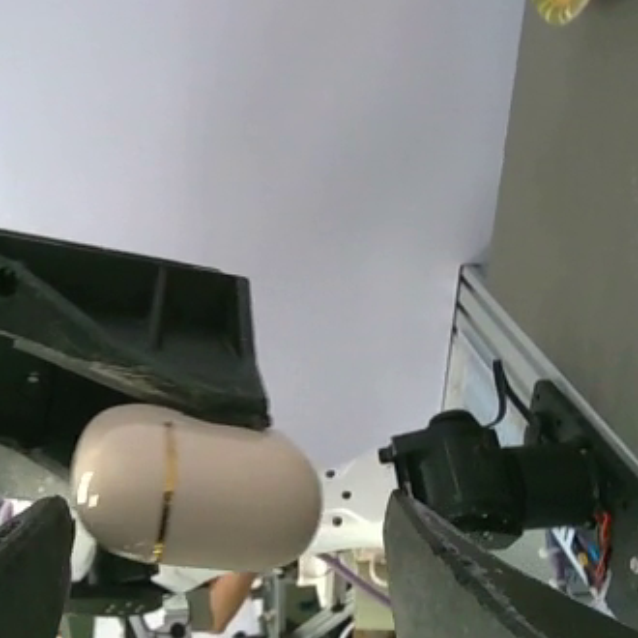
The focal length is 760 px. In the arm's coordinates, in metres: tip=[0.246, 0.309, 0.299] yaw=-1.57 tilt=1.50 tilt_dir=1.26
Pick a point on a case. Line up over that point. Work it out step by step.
Case: at (194, 484)
Where the gripper would land: right of the picture
Offset right in the picture ~ 0.015 m, ignoring height (the point only appears left of the landing spot because of the viewpoint)
Offset up in the picture ~ 0.018 m
Picture right, in the arm's axes = (cos(yaw), sin(yaw)) = (cos(-1.57), sin(-1.57)) = (0.001, -1.000)
Picture up, in the arm's axes = (-sin(yaw), cos(yaw)) = (1.000, 0.001)
Move = offset right * picture right + offset up * picture up = 0.015 * (0.001, -1.000) + 0.018 * (1.000, 0.001) = (0.018, -0.015) m
Goal = tip + move = (0.246, 0.309) + (0.018, -0.015) = (0.264, 0.294) m
Distance to move = sqrt(0.018**2 + (-0.015)**2) = 0.023 m
Lined up before the move (within 0.02 m)? 0.023 >= 0.02, so no
